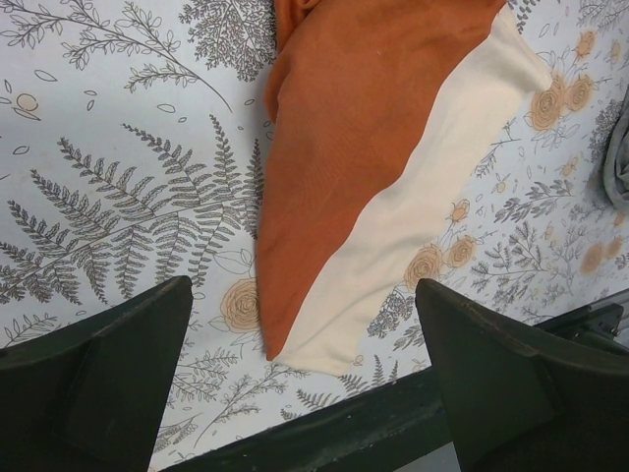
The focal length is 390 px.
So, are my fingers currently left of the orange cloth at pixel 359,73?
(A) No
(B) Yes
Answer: (B)
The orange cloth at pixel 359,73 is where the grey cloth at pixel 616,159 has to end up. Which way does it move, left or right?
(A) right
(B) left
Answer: (B)
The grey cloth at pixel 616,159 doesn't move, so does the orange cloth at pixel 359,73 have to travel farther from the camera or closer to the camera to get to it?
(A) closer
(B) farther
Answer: (B)
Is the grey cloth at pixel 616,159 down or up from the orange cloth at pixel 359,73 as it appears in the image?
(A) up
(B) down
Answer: (B)
